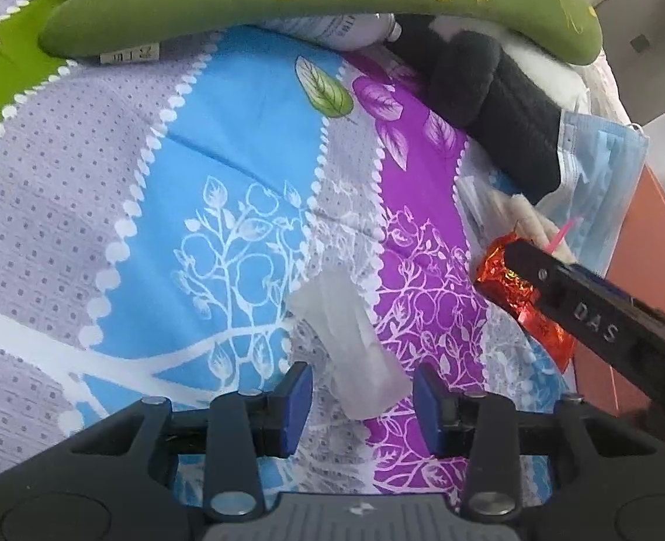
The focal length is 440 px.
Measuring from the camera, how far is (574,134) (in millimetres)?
291

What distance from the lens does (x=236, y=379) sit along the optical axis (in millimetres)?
146

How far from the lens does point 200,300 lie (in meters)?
0.15

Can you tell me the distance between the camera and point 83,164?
0.14 metres

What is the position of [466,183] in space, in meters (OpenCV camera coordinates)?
(0.102, -0.067, 0.320)

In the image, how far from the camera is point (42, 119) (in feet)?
0.42

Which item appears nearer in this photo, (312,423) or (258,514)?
(258,514)

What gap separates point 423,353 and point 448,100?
8.28 inches

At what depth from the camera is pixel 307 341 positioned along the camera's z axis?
7.01 inches

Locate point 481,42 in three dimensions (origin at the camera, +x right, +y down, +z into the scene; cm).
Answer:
(11.1, -17.5, 28.9)

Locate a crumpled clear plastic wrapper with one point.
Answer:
[353,361]

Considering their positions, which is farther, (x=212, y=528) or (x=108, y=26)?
(x=108, y=26)

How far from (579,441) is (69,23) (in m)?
0.24

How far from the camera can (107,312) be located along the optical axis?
0.407ft

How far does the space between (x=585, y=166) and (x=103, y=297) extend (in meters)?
0.33

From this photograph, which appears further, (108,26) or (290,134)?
(290,134)

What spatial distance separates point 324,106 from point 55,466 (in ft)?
0.77

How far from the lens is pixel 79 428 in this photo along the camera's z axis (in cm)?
10.7
